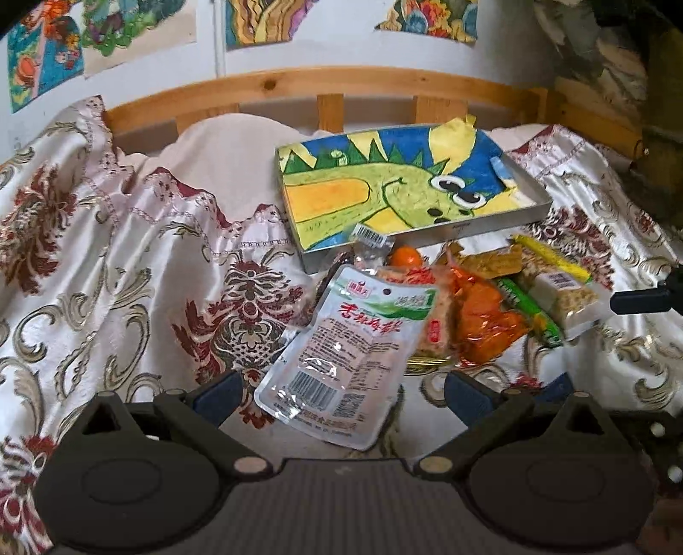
depth from camera for the pale grain bar at pixel [564, 295]
Round it.
22 cm
Distance of the patterned cloth at pixel [128, 265] from the lens? Round it.
28 cm
What is the direct line distance between the green stick at pixel [529, 312] and the surface at [133, 277]? Round it.
35 cm
Along the viewing direction, how far away is the yellow stick at pixel [551, 256]? Round it.
28 cm
farther from camera: the shallow metal tray at pixel [491, 226] than the orange wrapper at pixel [483, 320]? Yes or no?
yes
how far away is the green stick at pixel [529, 312] from the camera in this shot
Round it.
24 cm
How far is the surface at [96, 352] from where the picture was taken? Round it.
20 cm
Is it more than 2.4 cm from the camera to the surface at [197, 536]? Yes or no?
yes
